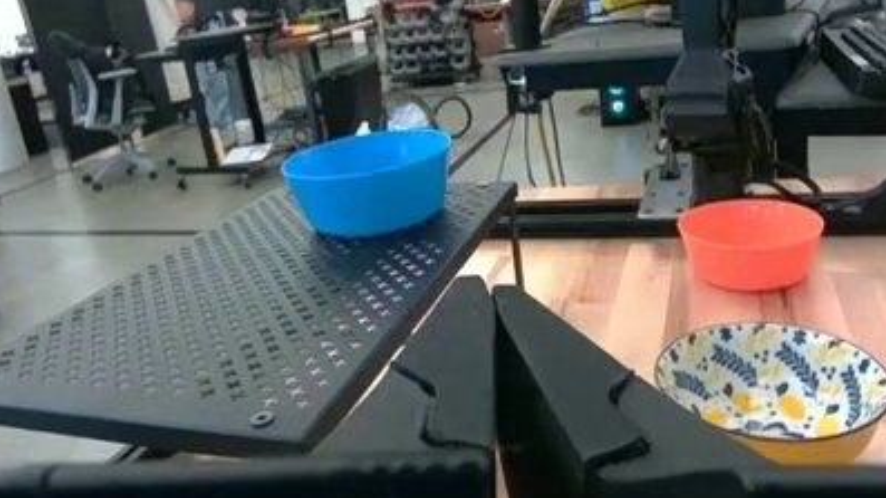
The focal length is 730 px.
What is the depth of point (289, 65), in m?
4.089
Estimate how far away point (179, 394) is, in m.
0.326
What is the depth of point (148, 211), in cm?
363.0
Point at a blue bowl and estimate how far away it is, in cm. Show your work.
Position in the image: (364, 179)
Edges: (295, 197), (446, 172)
Size in the image = sqrt((446 - 295)^2 + (197 - 172)^2) = 153 px
True size ≈ 10.0 cm
Depth = focal length * true size / size in the image = 730 * 10.0 / 153 = 47.7 cm
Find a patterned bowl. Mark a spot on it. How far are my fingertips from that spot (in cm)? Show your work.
Where the fingertips would meet: pixel (500, 312), depth ≈ 11.0 cm
Patterned bowl: pixel (779, 382), depth ≈ 39.7 cm
Forward = object depth - fingertip depth = 39.7 - 11.0 = 28.7 cm
Right of the fingertips ≈ 18.1 cm
Down from the fingertips ≈ 9.0 cm
Total distance = sqrt(forward^2 + right^2 + down^2) = sqrt(28.7^2 + 18.1^2 + 9.0^2) = 35.1 cm
